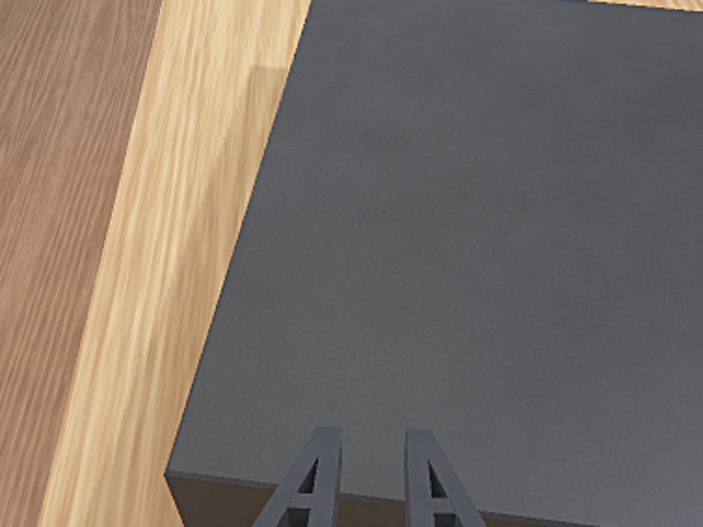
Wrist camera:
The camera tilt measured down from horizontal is 48 deg.
